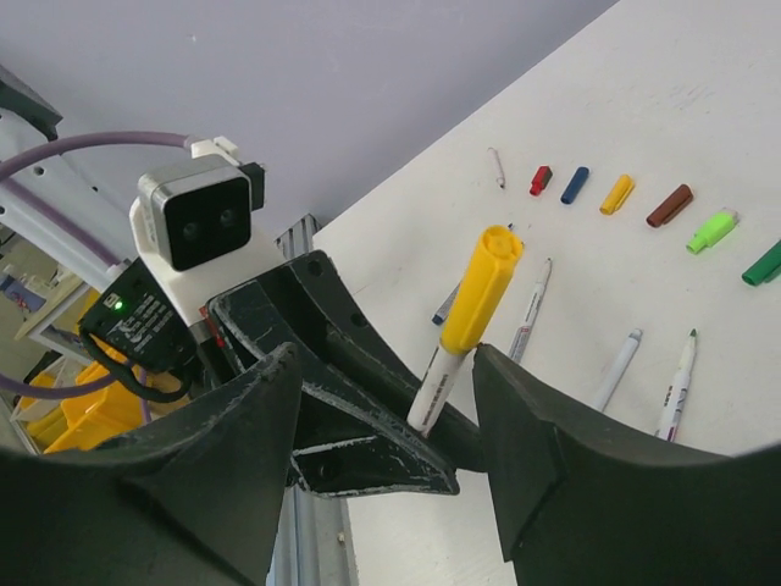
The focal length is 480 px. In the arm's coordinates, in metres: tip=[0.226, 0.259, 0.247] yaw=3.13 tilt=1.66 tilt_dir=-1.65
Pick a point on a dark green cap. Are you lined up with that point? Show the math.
Dark green cap: pixel (760, 269)
Going straight down, the gripper lands at: (429, 390)
Error right in the image ≈ 0.153 m
Error up in the image ≈ 0.147 m
Image right, in the arm's axes = (cos(yaw), sin(yaw)) = (cos(3.13), sin(3.13)) = (-1.000, 0.012)
Image up, in the arm's axes = (-sin(yaw), cos(yaw)) = (-0.012, -1.000)
Move = error right * image right + error up * image up = 0.153 * (-1.000, 0.012) + 0.147 * (-0.012, -1.000) = (-0.155, -0.145) m
Target = tip + move = (0.226, 0.259) + (-0.155, -0.145) = (0.071, 0.114) m
Distance to move = sqrt((-0.155)^2 + (-0.145)^2) = 0.212 m
Lined up (within 0.02 m)? 0.212 >= 0.02, so no
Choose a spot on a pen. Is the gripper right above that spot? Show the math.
Pen: pixel (521, 336)
Going straight down, the gripper lands at: (429, 390)
Error right in the image ≈ -0.018 m (measured in the arm's xy plane; from this camera angle, the point appears right of the landing spot)
Error up in the image ≈ 0.171 m
Image right, in the arm's axes = (cos(yaw), sin(yaw)) = (cos(3.13), sin(3.13)) = (-1.000, 0.012)
Image up, in the arm's axes = (-sin(yaw), cos(yaw)) = (-0.012, -1.000)
Move = error right * image right + error up * image up = -0.018 * (-1.000, 0.012) + 0.171 * (-0.012, -1.000) = (0.016, -0.171) m
Target = tip + move = (0.226, 0.259) + (0.016, -0.171) = (0.242, 0.088) m
Distance to move = sqrt(0.016^2 + (-0.171)^2) = 0.172 m
Lined up (within 0.02 m)? 0.172 >= 0.02, so no
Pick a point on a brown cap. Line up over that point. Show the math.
Brown cap: pixel (681, 195)
Going straight down, the gripper lands at: (429, 390)
Error right in the image ≈ 0.142 m
Error up in the image ≈ 0.243 m
Image right, in the arm's axes = (cos(yaw), sin(yaw)) = (cos(3.13), sin(3.13)) = (-1.000, 0.012)
Image up, in the arm's axes = (-sin(yaw), cos(yaw)) = (-0.012, -1.000)
Move = error right * image right + error up * image up = 0.142 * (-1.000, 0.012) + 0.243 * (-0.012, -1.000) = (-0.145, -0.241) m
Target = tip + move = (0.226, 0.259) + (-0.145, -0.241) = (0.081, 0.018) m
Distance to move = sqrt((-0.145)^2 + (-0.241)^2) = 0.281 m
Lined up already (within 0.02 m)? 0.281 >= 0.02, so no
